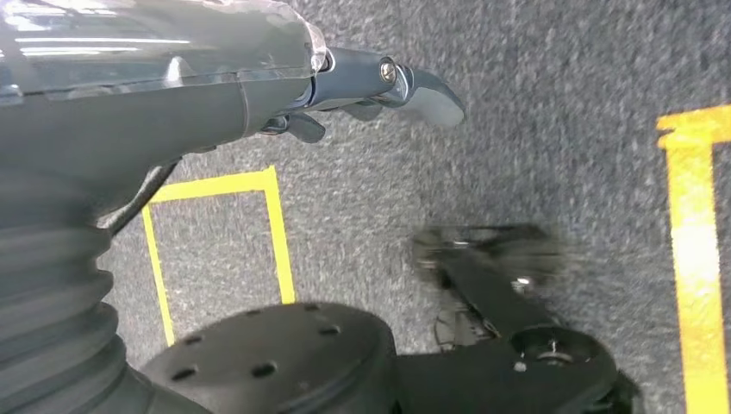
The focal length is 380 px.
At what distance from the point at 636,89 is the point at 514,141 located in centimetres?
5.9

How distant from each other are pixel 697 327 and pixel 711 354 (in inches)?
0.56

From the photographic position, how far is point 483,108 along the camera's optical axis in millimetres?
213

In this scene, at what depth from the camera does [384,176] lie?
0.258 meters

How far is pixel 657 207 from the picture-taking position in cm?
17.9

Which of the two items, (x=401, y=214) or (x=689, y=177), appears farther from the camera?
(x=401, y=214)

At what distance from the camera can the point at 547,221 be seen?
0.207 meters

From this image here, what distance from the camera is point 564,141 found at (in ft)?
0.639

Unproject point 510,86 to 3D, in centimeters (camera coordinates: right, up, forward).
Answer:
(7.9, 6.7, 20.3)

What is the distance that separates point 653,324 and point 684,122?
101 millimetres

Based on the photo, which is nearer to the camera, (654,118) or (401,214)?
(654,118)

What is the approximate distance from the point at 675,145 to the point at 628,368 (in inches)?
4.68

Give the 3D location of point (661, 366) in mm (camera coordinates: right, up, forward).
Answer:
(153, -81, 191)

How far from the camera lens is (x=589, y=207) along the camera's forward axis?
0.195 metres

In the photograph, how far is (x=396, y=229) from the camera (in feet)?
0.856

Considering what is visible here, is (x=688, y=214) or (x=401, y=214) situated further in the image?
(x=401, y=214)

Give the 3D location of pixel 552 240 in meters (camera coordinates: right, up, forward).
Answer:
(0.104, -0.017, 0.207)

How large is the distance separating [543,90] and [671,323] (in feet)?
0.440

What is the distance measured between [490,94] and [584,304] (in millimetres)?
128

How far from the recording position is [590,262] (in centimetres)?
19.9

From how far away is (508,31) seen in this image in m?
0.198
